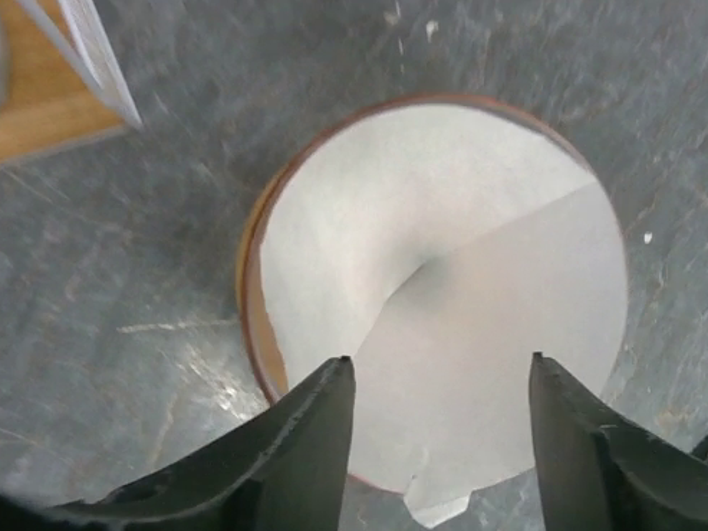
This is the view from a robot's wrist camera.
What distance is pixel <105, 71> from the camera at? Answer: Depth: 0.353 m.
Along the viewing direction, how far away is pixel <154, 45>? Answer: About 0.364 m.
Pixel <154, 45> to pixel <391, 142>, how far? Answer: My estimate is 0.240 m.
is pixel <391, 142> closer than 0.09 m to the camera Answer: no
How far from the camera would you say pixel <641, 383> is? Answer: 0.417 m from the camera.
